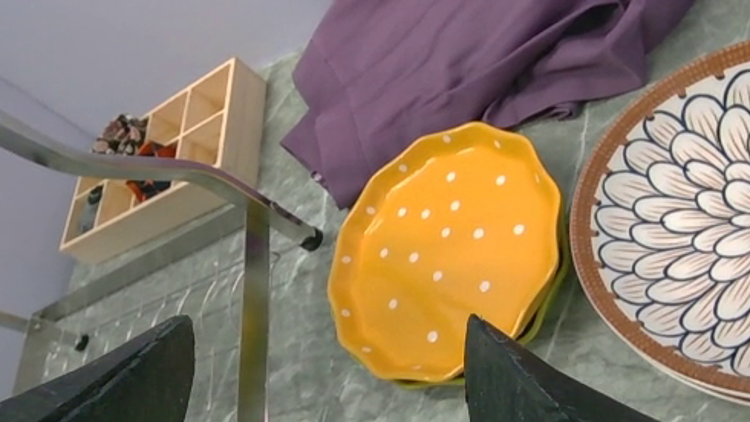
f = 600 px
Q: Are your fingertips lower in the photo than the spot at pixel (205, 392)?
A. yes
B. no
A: B
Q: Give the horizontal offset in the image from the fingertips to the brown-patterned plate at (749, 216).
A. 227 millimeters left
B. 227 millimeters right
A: B
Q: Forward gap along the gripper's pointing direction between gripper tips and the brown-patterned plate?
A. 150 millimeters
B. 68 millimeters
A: A
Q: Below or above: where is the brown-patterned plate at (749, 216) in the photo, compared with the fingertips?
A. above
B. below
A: A
